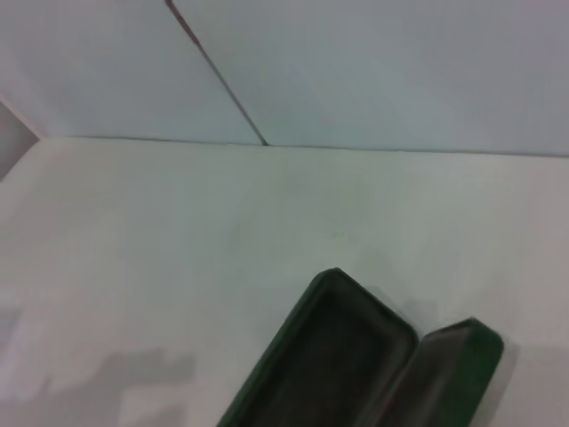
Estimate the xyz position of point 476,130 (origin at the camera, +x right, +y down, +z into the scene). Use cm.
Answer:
(11.7, -5.3, 34.0)

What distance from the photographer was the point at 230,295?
1.307 ft

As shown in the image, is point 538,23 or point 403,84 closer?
point 538,23

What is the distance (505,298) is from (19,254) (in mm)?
491

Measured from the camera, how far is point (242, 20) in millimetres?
351

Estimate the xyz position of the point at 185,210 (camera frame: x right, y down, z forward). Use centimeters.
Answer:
(-9.6, -0.4, 49.3)

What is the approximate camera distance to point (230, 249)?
430 millimetres

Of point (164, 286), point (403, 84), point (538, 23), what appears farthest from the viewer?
point (164, 286)

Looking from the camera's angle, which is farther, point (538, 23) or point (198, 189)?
point (198, 189)

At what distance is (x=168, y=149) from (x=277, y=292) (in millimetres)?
256

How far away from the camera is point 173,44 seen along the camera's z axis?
401 mm

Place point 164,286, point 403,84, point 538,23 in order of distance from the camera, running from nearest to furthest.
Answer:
point 538,23 < point 403,84 < point 164,286

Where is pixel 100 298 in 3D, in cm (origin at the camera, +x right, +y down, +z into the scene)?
(-16.4, 7.2, 46.9)

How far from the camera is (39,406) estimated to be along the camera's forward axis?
419 millimetres

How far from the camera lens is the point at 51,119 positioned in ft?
2.109

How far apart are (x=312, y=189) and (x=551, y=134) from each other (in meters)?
0.174

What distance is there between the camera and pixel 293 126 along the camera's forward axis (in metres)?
0.433

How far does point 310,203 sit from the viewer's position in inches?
16.33

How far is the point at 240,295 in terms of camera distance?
0.394m

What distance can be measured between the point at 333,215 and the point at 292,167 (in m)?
0.079

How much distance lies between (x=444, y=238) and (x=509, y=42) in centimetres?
12.1

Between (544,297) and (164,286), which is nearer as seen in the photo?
(544,297)

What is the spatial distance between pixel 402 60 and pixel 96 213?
371mm
